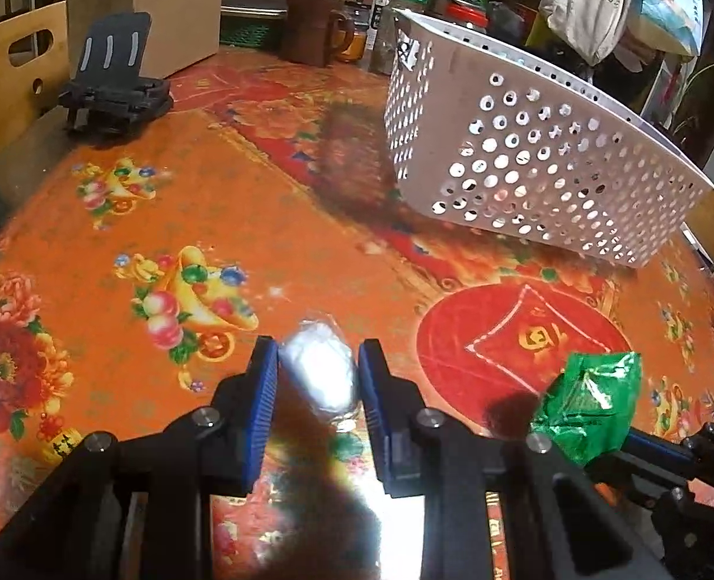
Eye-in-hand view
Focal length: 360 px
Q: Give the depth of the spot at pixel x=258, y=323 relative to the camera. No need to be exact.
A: 16 cm.
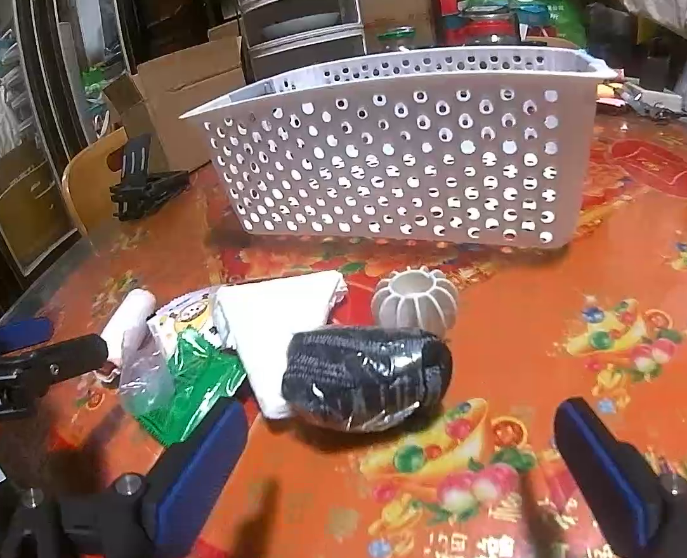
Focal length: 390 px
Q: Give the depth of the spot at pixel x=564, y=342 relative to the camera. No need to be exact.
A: 18 cm.
